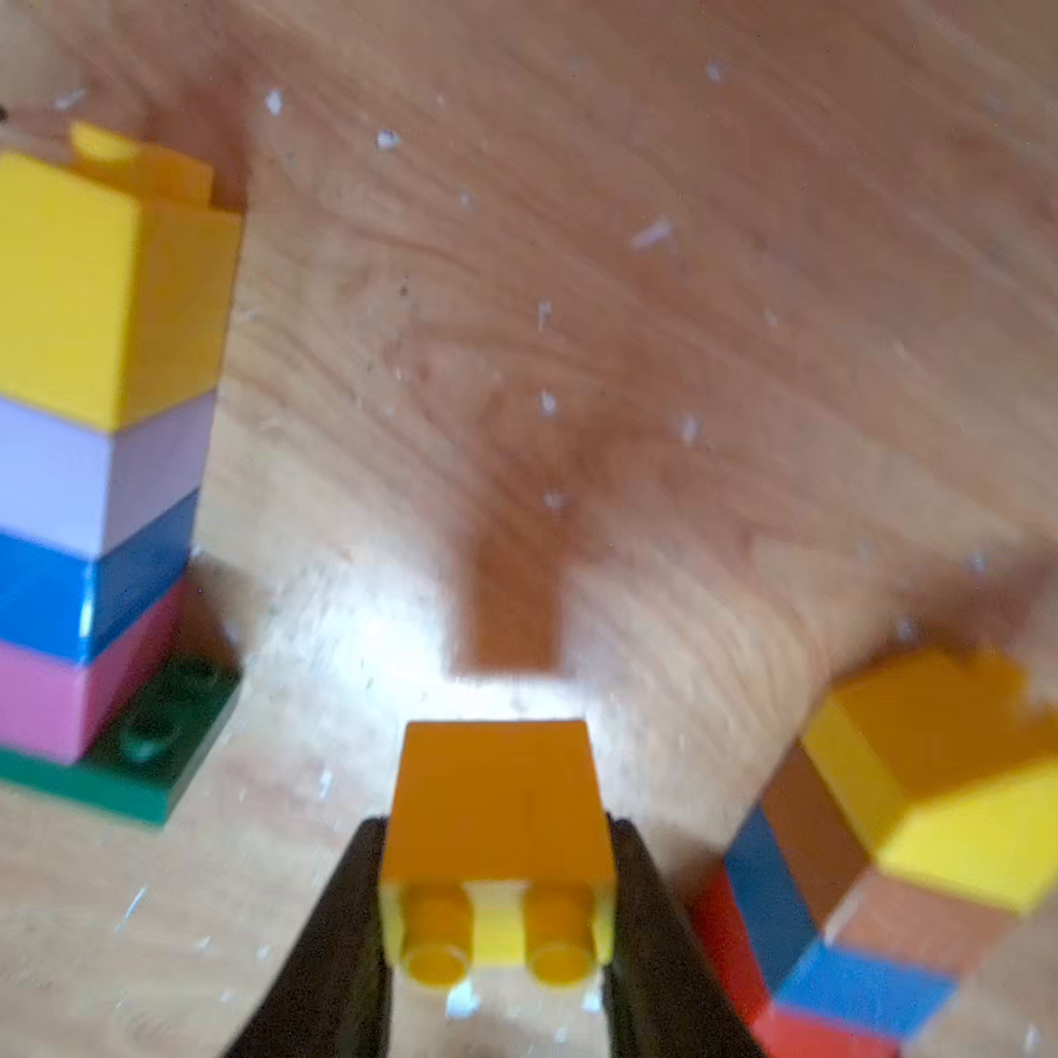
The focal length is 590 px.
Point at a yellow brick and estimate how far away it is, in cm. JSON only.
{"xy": [495, 865], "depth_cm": 7.9}
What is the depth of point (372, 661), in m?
0.130
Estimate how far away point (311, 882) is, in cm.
15.4
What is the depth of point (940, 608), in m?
0.123
